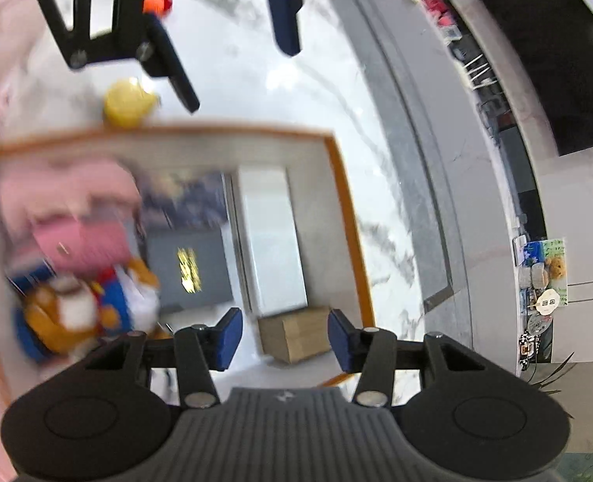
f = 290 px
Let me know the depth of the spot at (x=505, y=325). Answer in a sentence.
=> The photo places the spot at (x=505, y=325) at a depth of 1.210 m.
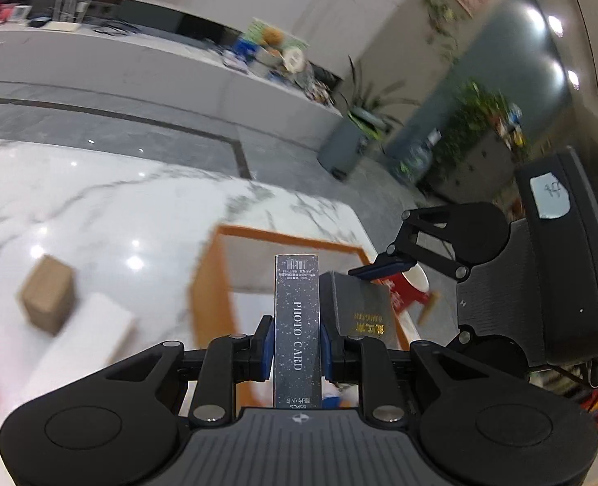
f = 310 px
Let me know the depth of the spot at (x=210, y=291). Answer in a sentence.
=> The photo places the spot at (x=210, y=291) at a depth of 0.287 m.
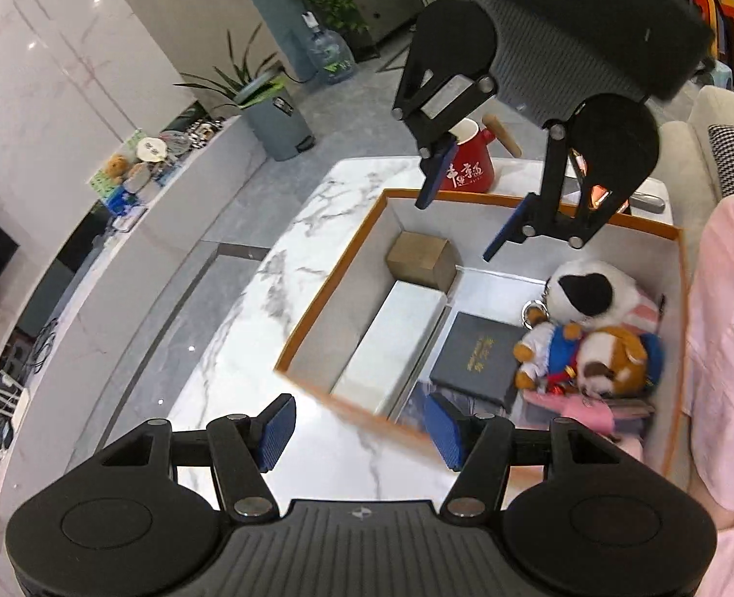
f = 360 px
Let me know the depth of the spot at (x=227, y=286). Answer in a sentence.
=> The photo places the spot at (x=227, y=286) at a depth of 1.263 m.
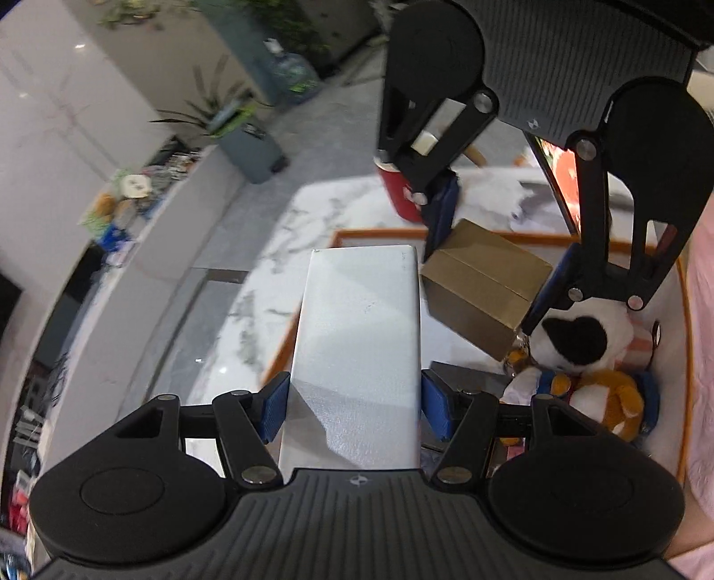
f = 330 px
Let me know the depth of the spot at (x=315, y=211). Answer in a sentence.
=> The photo places the spot at (x=315, y=211) at a depth of 0.502 m.
